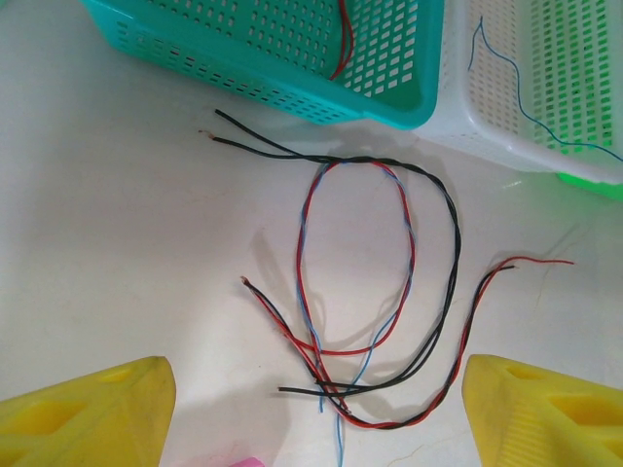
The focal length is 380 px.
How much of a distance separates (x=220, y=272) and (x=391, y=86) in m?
0.201

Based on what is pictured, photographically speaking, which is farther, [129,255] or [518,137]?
[518,137]

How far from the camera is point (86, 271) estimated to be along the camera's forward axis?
0.845ft

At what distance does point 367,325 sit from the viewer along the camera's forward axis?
35.5cm

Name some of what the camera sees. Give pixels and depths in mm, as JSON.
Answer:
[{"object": "teal basket", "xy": [292, 80], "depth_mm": 227}]

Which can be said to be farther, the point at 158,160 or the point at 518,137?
the point at 518,137

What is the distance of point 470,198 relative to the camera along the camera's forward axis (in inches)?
17.29

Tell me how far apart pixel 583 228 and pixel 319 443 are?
47.7 cm

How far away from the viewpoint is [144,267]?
0.901 ft

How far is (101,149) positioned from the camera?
27.0 cm

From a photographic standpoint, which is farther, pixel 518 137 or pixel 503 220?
pixel 503 220

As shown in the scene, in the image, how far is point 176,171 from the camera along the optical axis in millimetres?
292

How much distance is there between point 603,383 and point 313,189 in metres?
0.500

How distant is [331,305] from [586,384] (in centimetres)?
27.2

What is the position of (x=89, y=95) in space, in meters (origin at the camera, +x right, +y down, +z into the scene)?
(-0.159, -0.098, 0.270)

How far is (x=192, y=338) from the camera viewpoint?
0.932ft

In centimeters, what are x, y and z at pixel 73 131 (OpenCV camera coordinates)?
(-16.6, -7.0, 26.3)

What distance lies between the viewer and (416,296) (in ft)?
1.266
